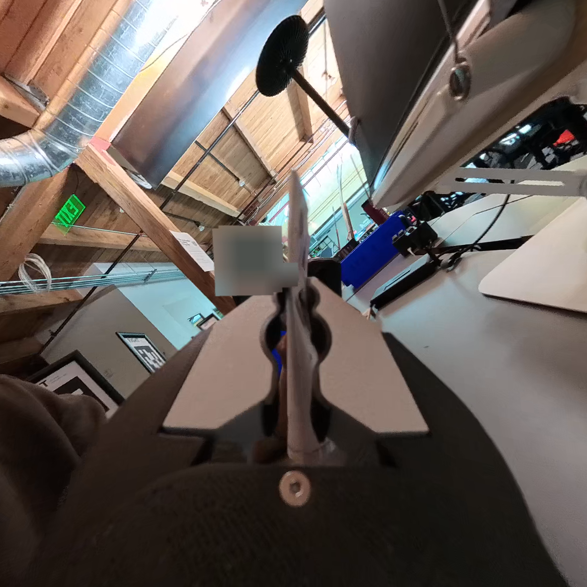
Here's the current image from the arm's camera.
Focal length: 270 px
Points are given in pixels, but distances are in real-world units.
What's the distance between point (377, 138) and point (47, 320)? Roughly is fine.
6.0m
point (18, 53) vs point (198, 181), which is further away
Point (198, 181)
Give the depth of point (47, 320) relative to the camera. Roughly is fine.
4.5m
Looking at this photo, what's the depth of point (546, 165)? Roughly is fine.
2.1m
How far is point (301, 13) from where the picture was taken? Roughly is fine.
3.3m
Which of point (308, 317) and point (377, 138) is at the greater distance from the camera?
Point (377, 138)
